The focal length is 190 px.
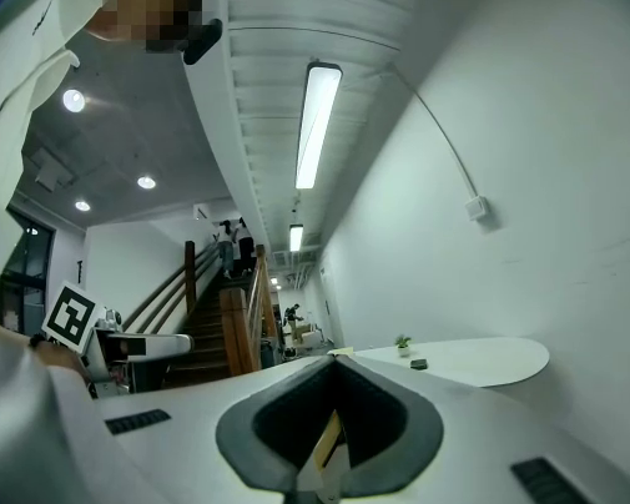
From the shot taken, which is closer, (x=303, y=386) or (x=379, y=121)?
(x=303, y=386)

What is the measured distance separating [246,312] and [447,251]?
142.8 centimetres

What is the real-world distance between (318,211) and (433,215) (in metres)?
2.491

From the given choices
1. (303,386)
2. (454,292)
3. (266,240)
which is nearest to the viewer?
(303,386)

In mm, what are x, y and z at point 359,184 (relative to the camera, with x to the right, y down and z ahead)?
(478, -747, 1950)

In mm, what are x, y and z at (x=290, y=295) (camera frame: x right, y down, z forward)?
(-670, 1130, 4870)

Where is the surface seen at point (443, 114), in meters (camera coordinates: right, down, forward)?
(0.666, -0.764, 0.751)

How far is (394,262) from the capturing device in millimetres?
1471

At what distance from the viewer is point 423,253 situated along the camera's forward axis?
1112 mm

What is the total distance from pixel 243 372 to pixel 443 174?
5.921 ft

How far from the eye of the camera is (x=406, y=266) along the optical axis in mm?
1313

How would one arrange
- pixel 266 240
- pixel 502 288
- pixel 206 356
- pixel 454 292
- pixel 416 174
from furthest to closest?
pixel 266 240, pixel 206 356, pixel 416 174, pixel 454 292, pixel 502 288

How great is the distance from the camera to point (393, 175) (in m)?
1.323

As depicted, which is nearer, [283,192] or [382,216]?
[382,216]

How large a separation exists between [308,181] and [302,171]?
0.173 m

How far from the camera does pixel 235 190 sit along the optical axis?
6.612 feet

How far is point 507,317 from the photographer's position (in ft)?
1.798

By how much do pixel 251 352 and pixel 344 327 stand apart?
2335 mm

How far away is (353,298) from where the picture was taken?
2591 mm

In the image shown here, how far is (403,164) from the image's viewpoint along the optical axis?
1180 mm

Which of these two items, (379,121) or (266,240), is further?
(266,240)

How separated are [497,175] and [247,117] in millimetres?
1788

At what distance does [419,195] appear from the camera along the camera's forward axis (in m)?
1.074
